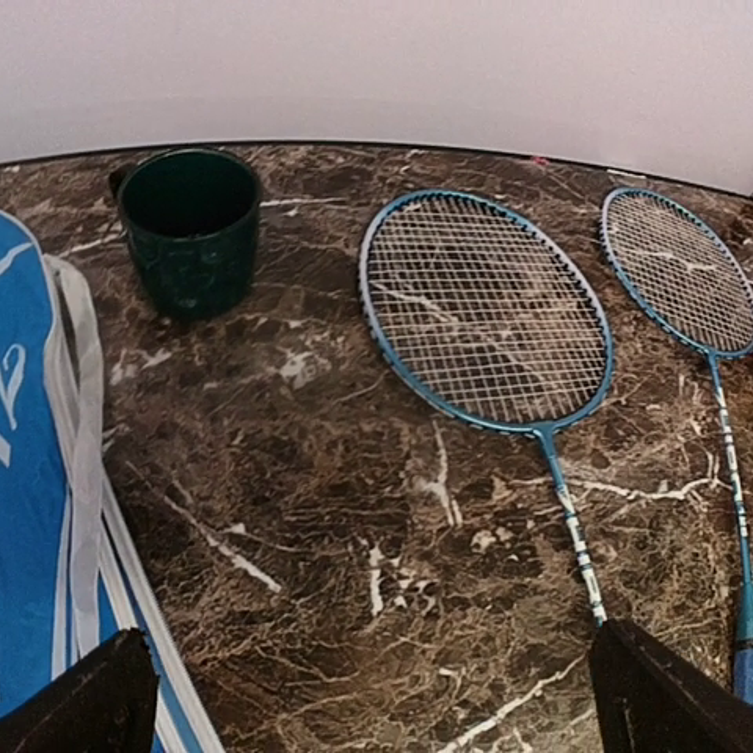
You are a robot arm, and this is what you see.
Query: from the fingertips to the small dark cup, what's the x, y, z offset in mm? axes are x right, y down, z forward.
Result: (-123, -173, 246)
